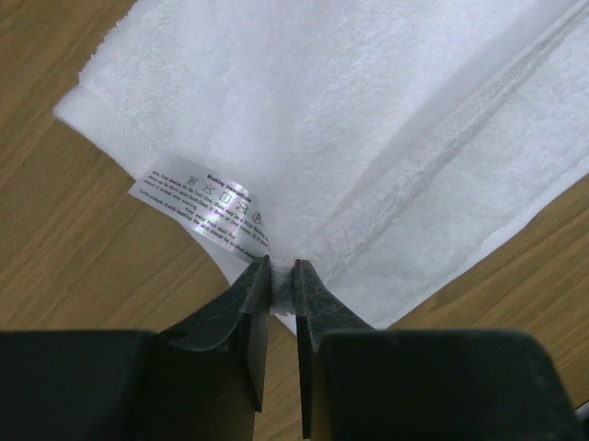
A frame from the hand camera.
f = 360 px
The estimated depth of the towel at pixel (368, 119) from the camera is 17.9 centimeters.
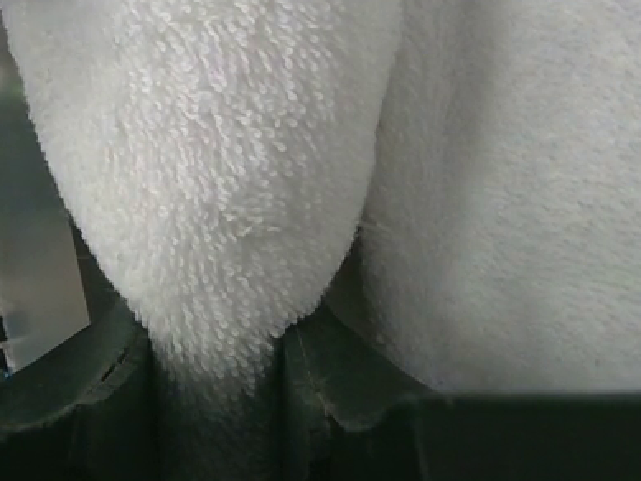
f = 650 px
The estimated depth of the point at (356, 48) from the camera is 9.3 centimeters.
